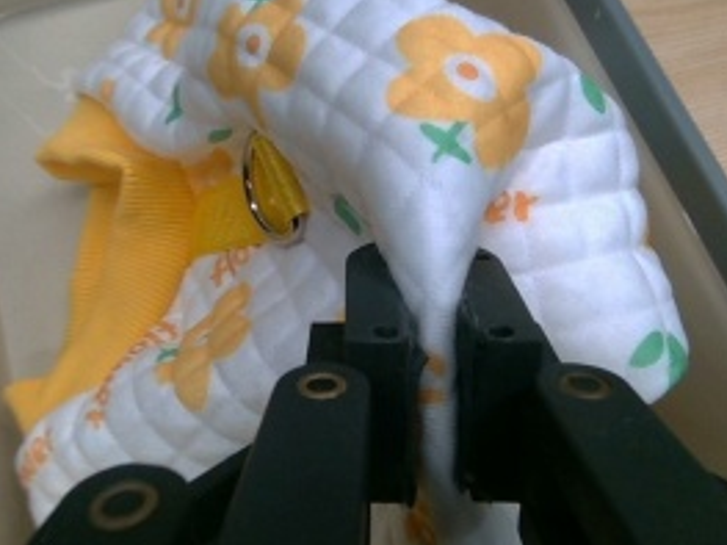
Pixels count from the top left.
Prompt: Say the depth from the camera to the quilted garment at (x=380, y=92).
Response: It's 0.090 meters away.

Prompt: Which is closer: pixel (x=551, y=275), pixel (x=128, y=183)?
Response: It looks like pixel (x=551, y=275) is nearer.

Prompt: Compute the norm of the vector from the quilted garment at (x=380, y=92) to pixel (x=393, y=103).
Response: Around 0.003 meters, point to point.

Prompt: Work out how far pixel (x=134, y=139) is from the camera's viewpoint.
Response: Looks like 0.170 meters.

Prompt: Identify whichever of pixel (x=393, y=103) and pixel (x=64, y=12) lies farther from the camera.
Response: Pixel (x=64, y=12).

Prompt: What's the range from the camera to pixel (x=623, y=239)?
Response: 0.100 meters from the camera.

